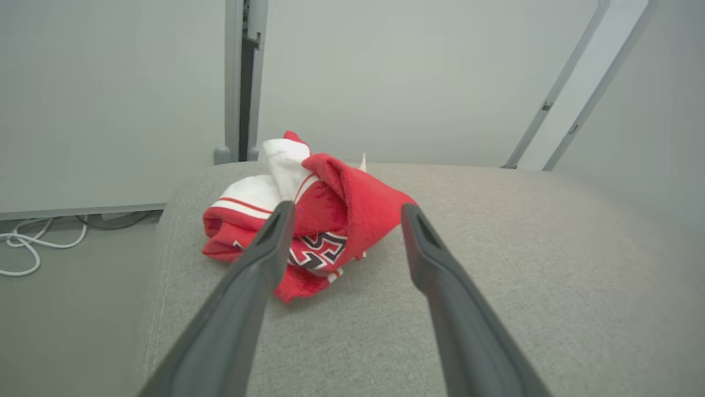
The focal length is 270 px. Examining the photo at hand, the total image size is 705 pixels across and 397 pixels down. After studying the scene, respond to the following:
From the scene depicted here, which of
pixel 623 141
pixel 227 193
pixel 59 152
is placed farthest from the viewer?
pixel 623 141

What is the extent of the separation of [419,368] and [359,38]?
661mm

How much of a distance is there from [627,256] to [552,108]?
0.722 m

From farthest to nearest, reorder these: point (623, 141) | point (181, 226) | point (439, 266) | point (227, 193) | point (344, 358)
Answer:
point (623, 141), point (181, 226), point (227, 193), point (344, 358), point (439, 266)

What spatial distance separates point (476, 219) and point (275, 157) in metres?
0.287

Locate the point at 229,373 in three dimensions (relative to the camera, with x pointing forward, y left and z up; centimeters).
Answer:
(5.5, 2.5, -3.7)

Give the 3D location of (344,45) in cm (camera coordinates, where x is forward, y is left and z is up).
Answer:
(62.8, 1.2, 35.5)

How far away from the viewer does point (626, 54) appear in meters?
0.701

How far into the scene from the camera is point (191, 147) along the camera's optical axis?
633mm

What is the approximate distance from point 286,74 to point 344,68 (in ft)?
0.471

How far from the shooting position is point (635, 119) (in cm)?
68.7

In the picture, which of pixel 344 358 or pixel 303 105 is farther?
pixel 303 105

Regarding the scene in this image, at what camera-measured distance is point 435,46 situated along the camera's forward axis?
2.325 feet

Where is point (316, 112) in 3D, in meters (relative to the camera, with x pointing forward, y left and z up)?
(0.706, 0.086, 0.221)

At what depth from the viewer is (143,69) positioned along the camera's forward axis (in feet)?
1.662

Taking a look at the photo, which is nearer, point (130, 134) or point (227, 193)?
point (227, 193)

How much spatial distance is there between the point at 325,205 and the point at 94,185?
2.203ft

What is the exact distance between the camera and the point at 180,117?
0.585 m

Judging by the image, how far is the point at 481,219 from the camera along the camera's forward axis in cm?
38.5

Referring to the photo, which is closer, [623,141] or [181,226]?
[181,226]

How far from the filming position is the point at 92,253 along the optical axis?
60.5 centimetres

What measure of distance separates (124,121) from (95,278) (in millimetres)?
346

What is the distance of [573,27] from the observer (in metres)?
0.839
